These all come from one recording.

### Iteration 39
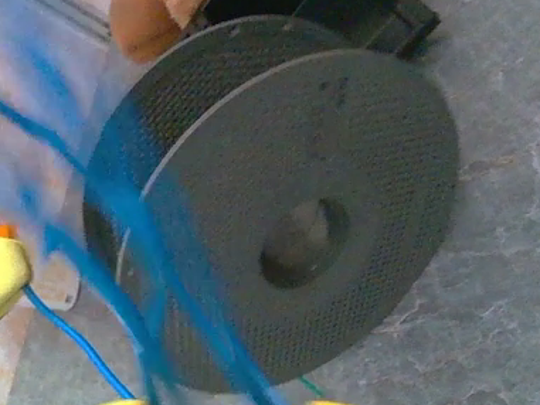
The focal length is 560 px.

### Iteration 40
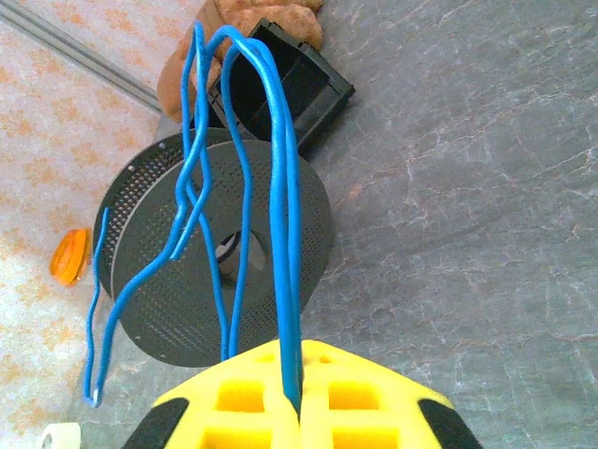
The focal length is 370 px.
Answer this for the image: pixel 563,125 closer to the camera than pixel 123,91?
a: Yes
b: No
a
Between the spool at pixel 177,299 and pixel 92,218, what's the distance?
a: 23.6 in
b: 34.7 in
a
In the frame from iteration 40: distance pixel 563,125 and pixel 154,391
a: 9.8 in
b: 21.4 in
b
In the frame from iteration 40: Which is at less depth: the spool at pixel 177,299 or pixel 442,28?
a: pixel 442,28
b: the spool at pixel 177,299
b
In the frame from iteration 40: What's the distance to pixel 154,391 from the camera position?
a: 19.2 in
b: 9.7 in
a
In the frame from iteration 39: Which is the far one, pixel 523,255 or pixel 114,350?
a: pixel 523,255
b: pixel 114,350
b
